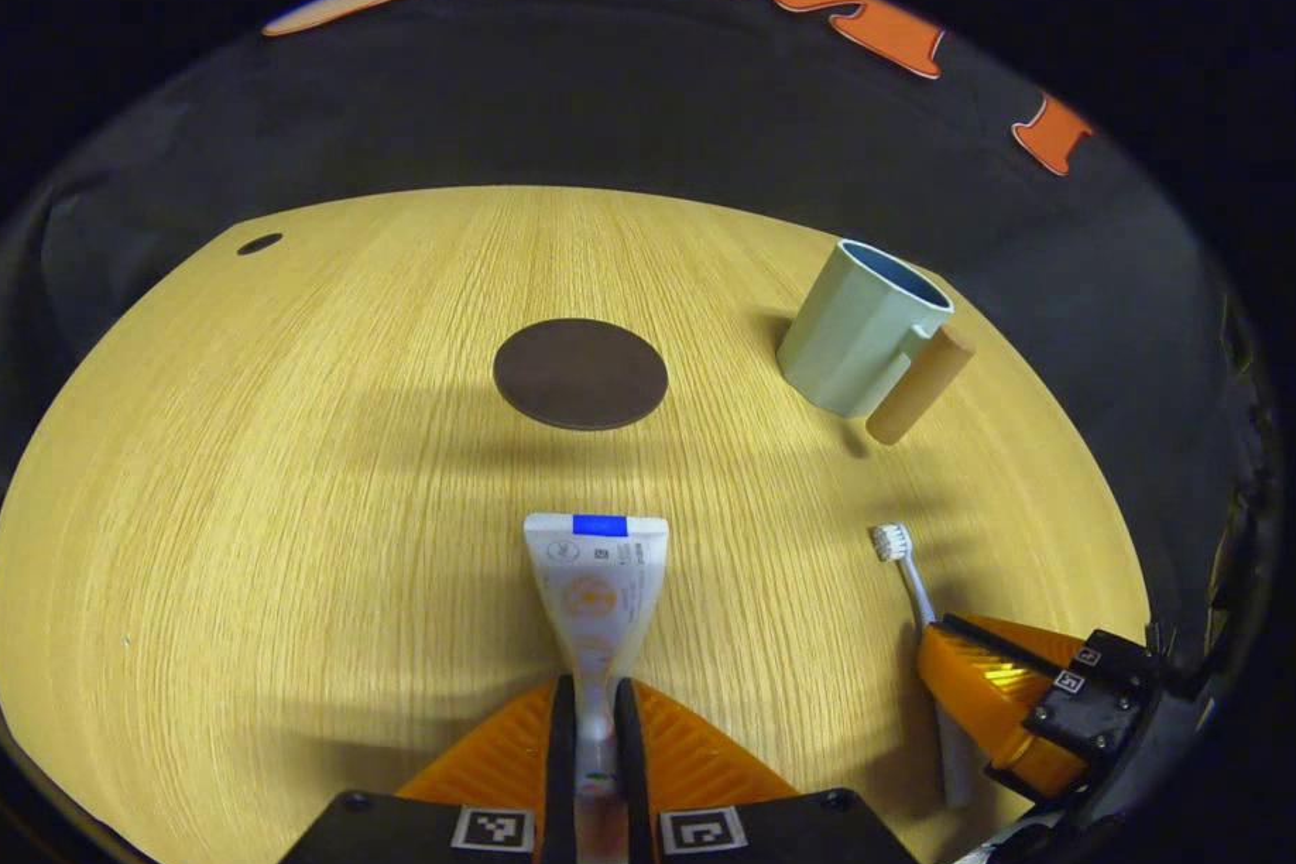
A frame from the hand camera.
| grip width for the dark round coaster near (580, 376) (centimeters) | 10 |
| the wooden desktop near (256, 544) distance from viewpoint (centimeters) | 16 |
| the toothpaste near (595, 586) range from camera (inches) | 6 |
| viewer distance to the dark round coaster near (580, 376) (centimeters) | 24 |
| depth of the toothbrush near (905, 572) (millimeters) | 195 |
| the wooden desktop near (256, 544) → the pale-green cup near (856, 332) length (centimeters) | 33 |
